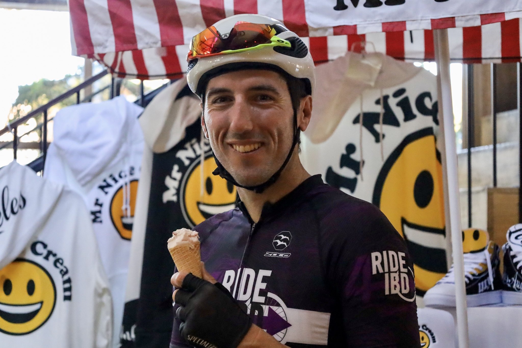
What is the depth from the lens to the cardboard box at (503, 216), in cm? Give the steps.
Opposite edges: (500, 187), (500, 246)
Actual size across the view ≈ 35.6 cm
Size in the image = 246 - 187 = 59 px
Focal length ≈ 550 px
Depth = focal length × actual size / size in the image = 550 × 35.6 / 59 = 331.9 cm
